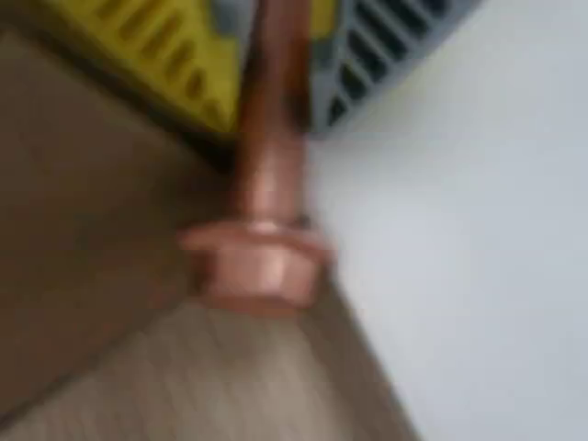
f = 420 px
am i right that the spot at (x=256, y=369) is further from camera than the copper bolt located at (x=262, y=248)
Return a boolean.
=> True
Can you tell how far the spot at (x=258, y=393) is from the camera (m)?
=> 0.109
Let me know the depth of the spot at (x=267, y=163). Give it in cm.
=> 8.7
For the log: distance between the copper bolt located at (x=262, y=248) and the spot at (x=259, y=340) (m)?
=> 0.037
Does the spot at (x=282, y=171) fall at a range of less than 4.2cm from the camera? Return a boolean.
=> False
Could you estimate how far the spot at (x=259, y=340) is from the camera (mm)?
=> 107
